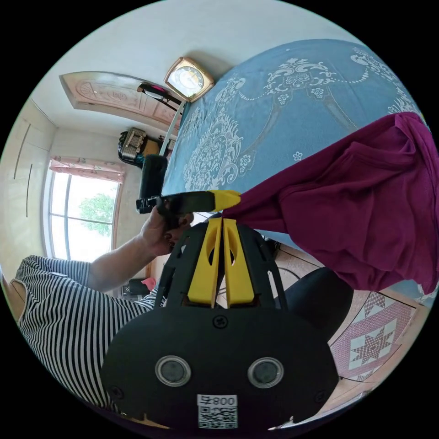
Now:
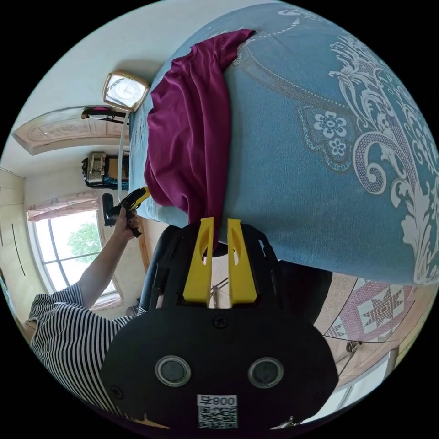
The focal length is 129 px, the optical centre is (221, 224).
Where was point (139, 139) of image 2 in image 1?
[193, 128]
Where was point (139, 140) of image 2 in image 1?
[193, 129]
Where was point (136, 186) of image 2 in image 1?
[179, 170]
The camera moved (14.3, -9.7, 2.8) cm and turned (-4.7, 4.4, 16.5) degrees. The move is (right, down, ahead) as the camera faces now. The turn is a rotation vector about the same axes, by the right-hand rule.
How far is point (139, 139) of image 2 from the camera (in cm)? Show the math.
In image 1: (193, 128)
Lens distortion: too large to triangulate
Depth by eye ≈ 81.7 cm
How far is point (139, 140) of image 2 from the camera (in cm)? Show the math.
In image 1: (193, 129)
Lens distortion: too large to triangulate
Depth by eye ≈ 82.0 cm
